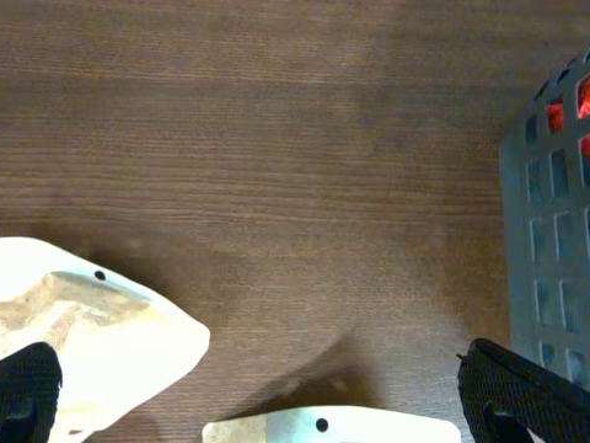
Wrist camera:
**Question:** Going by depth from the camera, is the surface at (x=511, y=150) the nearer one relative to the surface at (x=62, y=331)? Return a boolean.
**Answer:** false

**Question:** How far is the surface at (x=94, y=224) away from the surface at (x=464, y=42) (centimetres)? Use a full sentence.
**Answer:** The segment joining the surface at (x=94, y=224) and the surface at (x=464, y=42) has a length of 30.9 cm.

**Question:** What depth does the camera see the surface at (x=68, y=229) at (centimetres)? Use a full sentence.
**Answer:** The range from the camera to the surface at (x=68, y=229) is 26.6 cm.

